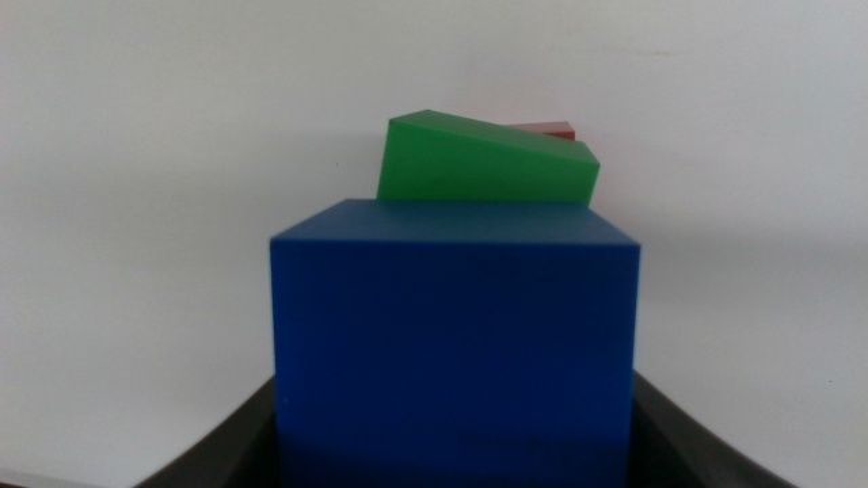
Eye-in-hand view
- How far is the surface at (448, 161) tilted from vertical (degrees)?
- 81 deg
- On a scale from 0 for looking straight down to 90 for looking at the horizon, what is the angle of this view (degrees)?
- 12 deg
